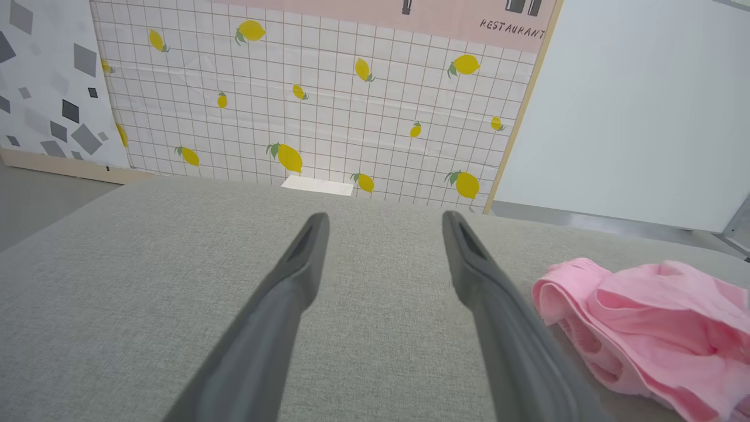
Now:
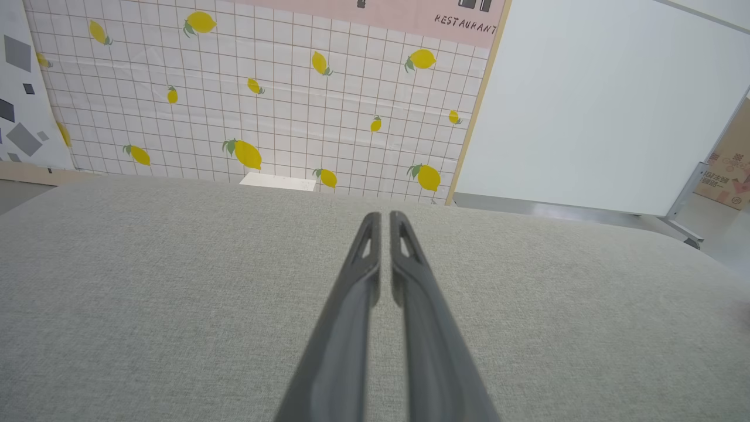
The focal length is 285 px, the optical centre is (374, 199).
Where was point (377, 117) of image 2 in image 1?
[417, 123]
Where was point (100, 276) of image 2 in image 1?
[171, 275]
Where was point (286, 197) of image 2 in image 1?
[336, 203]
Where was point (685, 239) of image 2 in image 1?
[745, 257]
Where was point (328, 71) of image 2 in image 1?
[370, 78]
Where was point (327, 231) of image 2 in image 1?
[379, 239]
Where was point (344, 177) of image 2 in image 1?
[381, 182]
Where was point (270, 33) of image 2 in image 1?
[316, 41]
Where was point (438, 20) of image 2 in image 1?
[484, 25]
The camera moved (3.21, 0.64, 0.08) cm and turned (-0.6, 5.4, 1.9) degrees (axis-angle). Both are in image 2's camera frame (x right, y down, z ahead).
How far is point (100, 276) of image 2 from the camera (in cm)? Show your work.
Match in image 1: (171, 275)
Lens distortion: too large to triangulate
Depth ≈ 23.8 cm
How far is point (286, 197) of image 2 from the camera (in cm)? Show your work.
Match in image 1: (336, 203)
Lens distortion: small
Corrected for the turn = (336, 203) rotated by (0.6, -5.4, -1.9) degrees = (308, 202)
Parallax in x = 308 − 286 = 22 px
Pixels from centre = 308 − 374 = -66 px
Depth = (focal length × move right − pixels from centre × move ahead) / parallax = (285 × 3.21 − (-66) × 0.08) / 22 = (914.85 − (-5.28)) / 22 = 920.13 / 22 = 41.8 cm
